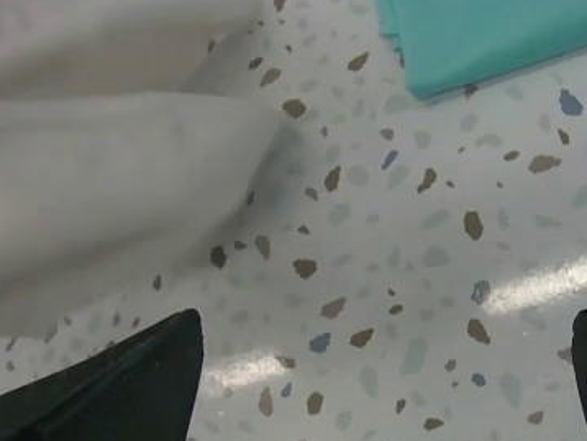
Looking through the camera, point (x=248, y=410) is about 0.474 meters away.
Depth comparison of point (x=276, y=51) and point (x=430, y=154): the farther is point (x=276, y=51).
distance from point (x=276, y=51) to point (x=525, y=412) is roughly 0.336 meters
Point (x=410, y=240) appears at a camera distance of 0.442 meters.
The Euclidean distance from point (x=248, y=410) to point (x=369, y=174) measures 0.193 meters.
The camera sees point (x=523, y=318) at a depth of 0.392 meters.
